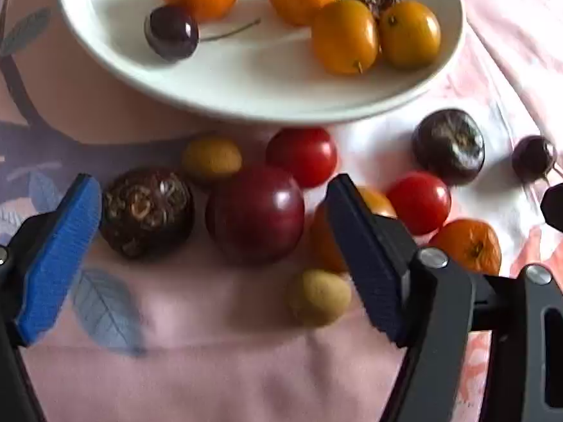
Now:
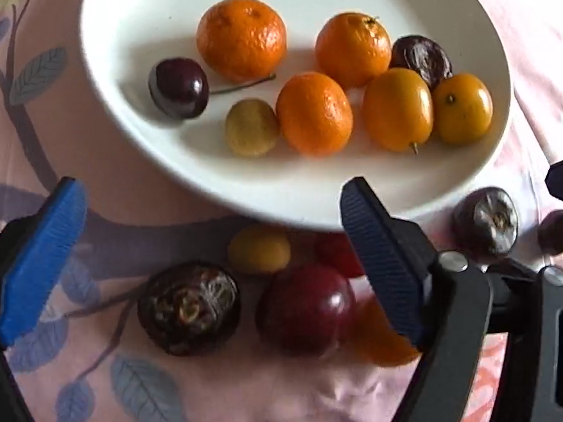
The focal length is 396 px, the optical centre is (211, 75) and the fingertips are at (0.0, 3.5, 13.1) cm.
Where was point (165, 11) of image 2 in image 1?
out of view
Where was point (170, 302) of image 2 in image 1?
[123, 199]
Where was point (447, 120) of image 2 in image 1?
[393, 43]
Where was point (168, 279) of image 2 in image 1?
[123, 181]
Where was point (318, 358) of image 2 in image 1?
[274, 269]
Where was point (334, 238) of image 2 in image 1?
[282, 143]
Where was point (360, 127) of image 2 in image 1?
[311, 56]
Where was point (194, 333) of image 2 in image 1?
[145, 230]
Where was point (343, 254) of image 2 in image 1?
[292, 158]
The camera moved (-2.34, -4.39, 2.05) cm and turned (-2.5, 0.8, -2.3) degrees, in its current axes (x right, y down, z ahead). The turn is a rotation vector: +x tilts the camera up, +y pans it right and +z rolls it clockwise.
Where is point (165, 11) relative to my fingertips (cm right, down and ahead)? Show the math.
Match in image 1: out of view, so can't triangulate
Depth by eye ≈ 23.8 cm
Right of the camera = (x - centre x) × depth / focal length = (165 - 211) × 23.8 / 396 = -2.8 cm
Down from the camera = (y - centre y) × depth / focal length = (11 - 75) × 23.8 / 396 = -3.8 cm
From the fingertips = (right, down, depth) - fingertips = (-2.8, -3.8, 23.8) - (0.0, 3.5, 13.1) = (-2.8, -7.3, 10.7) cm
Would the fingertips close on that exact spot? no
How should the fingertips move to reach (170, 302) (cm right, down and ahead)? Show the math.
Match in image 1: (123, 199)
Lens distortion: too large to triangulate
Depth by eye ≈ 13.1 cm
Right of the camera ≈ -1.5 cm
Down from the camera ≈ 8.5 cm
From the fingertips = (right, down, depth) - fingertips = (-1.5, 8.5, 13.1) - (0.0, 3.5, 13.1) = (-1.5, 5.0, 0.0) cm
Would the fingertips close on that exact spot? no
